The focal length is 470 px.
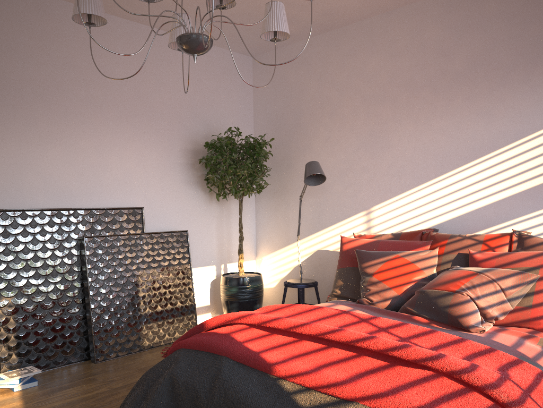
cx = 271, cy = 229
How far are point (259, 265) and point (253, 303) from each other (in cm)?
84

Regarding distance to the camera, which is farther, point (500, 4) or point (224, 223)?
point (224, 223)

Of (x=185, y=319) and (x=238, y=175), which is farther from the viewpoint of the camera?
(x=238, y=175)

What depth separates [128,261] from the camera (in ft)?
13.3

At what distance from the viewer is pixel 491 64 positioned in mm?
3543

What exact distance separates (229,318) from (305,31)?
122 inches

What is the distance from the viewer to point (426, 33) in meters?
3.88

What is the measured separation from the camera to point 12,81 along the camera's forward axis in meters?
3.53

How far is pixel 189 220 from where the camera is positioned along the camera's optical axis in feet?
15.5

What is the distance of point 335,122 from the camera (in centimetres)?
455

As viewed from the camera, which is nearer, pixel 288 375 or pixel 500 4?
pixel 288 375

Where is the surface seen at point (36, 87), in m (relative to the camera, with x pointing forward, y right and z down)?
(3.66, -1.83, -1.10)

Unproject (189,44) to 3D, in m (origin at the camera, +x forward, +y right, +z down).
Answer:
(2.09, -0.37, -0.82)

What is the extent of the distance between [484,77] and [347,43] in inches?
54.1

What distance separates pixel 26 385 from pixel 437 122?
3676 millimetres

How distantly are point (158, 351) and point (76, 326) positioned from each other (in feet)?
2.30

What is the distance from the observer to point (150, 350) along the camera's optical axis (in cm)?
406

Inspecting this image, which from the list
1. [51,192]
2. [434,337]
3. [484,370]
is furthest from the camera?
[51,192]

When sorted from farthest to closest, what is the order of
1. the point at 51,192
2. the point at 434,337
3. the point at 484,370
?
the point at 51,192 → the point at 434,337 → the point at 484,370

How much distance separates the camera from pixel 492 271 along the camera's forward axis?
2828mm

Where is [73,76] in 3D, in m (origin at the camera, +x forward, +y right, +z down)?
(3.86, -1.63, -1.26)

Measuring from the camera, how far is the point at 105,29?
405 cm

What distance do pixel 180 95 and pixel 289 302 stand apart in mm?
2415
